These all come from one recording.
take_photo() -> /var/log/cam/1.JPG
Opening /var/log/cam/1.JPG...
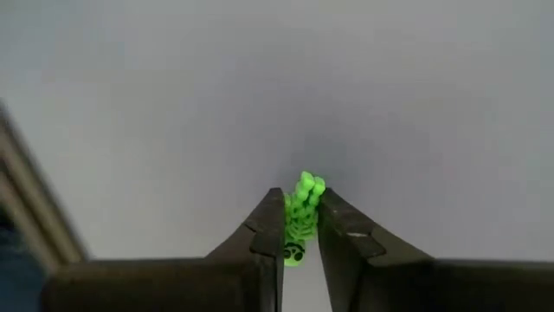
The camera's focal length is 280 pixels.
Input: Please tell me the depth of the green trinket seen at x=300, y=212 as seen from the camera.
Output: around 9.6cm
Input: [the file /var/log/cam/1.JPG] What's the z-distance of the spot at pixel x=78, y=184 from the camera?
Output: around 12.1cm
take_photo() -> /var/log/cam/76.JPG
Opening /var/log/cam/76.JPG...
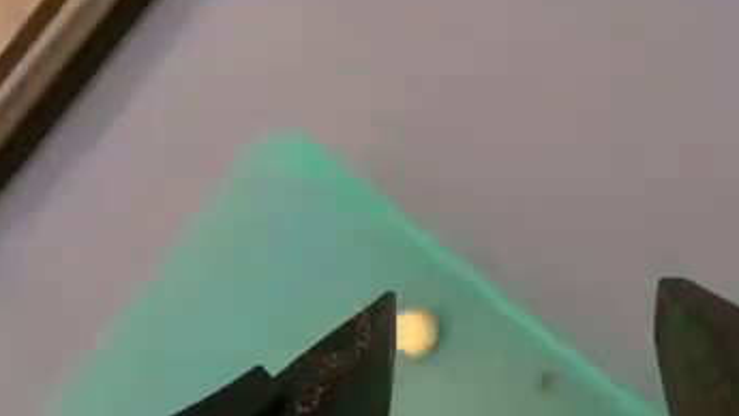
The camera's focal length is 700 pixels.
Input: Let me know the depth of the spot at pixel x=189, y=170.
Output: around 31.3cm
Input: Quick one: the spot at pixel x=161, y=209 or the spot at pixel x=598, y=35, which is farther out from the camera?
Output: the spot at pixel x=161, y=209
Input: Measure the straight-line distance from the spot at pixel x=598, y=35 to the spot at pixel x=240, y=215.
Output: around 16.1cm
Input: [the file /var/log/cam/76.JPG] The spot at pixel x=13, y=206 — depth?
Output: around 34.9cm
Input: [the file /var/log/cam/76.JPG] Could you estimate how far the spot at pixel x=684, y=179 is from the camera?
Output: around 22.8cm
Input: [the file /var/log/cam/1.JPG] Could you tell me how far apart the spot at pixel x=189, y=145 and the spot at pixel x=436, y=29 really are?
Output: around 9.9cm
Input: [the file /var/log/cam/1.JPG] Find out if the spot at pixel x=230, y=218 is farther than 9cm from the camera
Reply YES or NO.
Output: YES
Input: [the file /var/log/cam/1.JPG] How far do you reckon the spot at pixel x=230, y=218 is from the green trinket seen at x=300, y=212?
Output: around 4.0cm
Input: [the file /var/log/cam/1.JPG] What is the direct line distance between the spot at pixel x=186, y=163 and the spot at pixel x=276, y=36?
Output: around 6.1cm
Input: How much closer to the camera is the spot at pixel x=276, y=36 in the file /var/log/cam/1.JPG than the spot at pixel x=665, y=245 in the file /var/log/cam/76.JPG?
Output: 12.7cm
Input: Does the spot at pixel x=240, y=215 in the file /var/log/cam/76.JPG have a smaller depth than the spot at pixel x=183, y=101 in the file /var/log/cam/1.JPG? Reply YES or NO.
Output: NO
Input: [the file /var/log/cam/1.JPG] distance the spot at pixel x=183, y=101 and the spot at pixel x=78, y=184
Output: around 6.3cm
